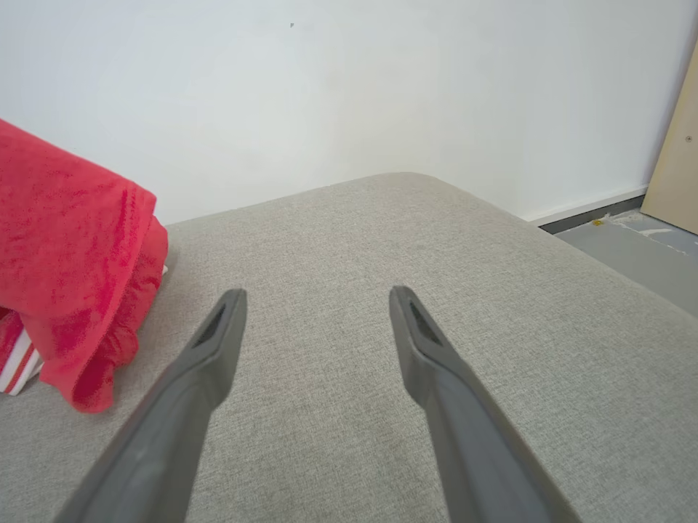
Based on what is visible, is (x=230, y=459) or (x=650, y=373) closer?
(x=230, y=459)

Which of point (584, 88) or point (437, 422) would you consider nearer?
point (437, 422)

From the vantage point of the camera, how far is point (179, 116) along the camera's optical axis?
57.0 cm

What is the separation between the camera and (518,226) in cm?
36.5

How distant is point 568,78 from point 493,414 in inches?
37.22

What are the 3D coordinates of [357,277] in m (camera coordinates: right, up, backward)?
(0.007, -0.013, -0.295)

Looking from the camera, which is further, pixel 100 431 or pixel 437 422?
pixel 100 431

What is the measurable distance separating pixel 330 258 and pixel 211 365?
0.244 m

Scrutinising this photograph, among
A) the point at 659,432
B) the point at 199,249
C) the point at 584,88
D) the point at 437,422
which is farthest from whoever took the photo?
the point at 584,88

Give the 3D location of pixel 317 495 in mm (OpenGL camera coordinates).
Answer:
(-15, -112, -161)

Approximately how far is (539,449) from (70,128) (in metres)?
0.691

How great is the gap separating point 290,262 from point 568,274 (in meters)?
0.227

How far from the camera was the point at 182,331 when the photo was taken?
9.80 inches

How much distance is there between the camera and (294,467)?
0.171 m

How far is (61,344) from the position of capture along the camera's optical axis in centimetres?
19.2

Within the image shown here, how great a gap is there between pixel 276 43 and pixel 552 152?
664 mm

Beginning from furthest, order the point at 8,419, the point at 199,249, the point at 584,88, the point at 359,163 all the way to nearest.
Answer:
the point at 584,88
the point at 359,163
the point at 199,249
the point at 8,419

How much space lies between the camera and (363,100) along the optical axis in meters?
0.663

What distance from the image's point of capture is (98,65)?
0.506 metres

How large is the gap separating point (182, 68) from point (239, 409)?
54.9 centimetres

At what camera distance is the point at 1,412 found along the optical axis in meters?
0.198

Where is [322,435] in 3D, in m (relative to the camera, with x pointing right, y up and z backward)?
(-0.014, -0.093, -0.183)

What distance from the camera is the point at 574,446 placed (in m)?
0.168
